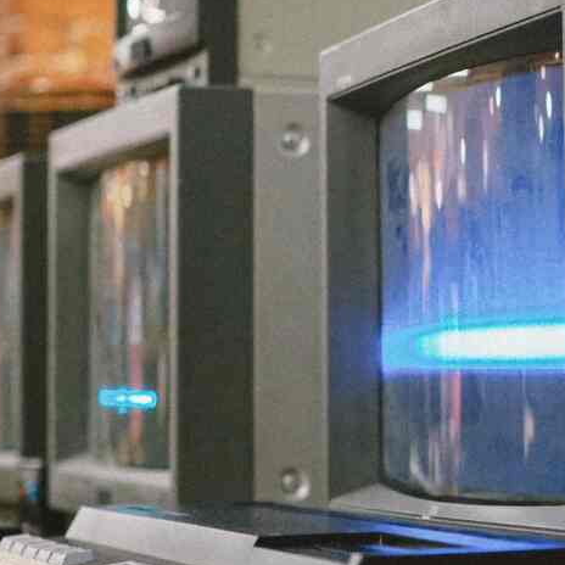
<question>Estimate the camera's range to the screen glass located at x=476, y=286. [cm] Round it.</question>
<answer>It's 147 centimetres away.</answer>
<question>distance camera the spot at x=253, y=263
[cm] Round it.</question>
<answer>About 178 centimetres.</answer>
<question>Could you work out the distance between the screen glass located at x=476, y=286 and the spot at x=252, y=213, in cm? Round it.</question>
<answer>35 centimetres</answer>
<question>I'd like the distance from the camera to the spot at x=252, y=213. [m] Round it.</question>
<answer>Its depth is about 1.78 metres.</answer>
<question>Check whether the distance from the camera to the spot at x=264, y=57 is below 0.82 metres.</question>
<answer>No</answer>
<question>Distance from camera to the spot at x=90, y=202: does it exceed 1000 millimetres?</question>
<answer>Yes</answer>
